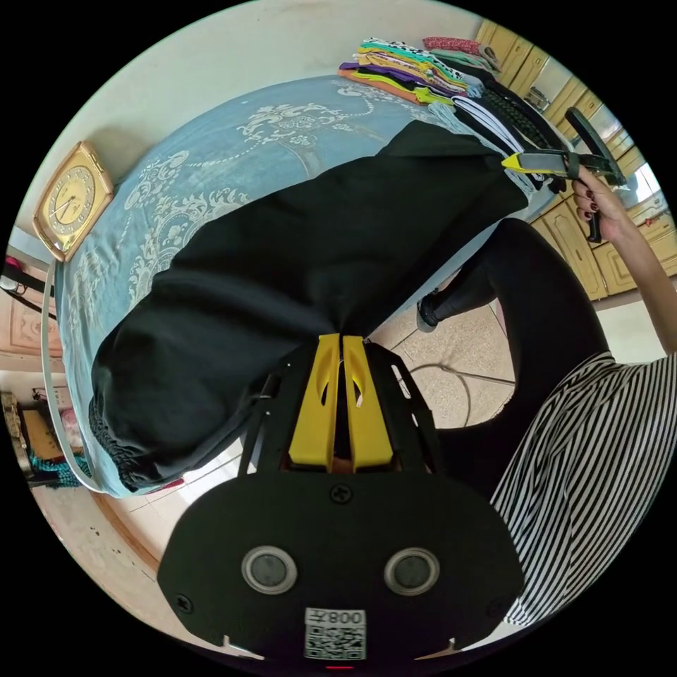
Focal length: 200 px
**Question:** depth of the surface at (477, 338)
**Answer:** The camera is 89.3 centimeters from the surface at (477, 338).

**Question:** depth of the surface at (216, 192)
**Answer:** The camera is 30.4 centimeters from the surface at (216, 192).

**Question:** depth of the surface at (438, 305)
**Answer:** The camera is 69.0 centimeters from the surface at (438, 305).

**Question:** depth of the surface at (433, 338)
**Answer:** The camera is 88.1 centimeters from the surface at (433, 338).

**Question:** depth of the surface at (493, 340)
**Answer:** The camera is 90.1 centimeters from the surface at (493, 340).

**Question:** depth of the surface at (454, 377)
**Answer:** The camera is 87.6 centimeters from the surface at (454, 377).

